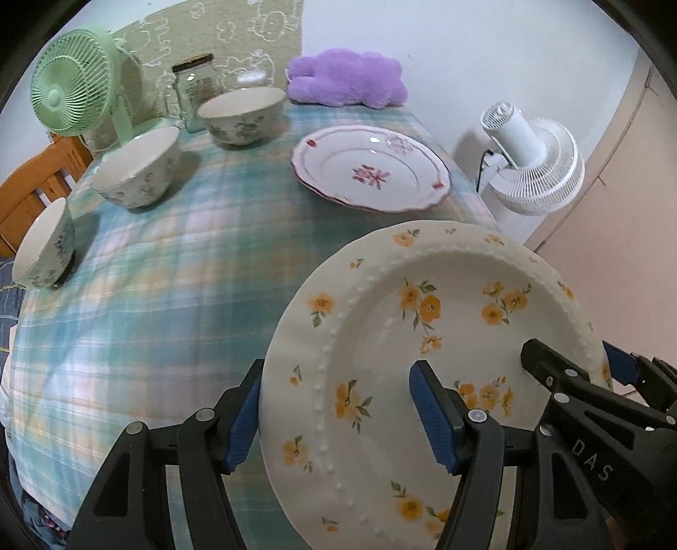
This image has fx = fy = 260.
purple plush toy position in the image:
347,76
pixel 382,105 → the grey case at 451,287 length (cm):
not in the image
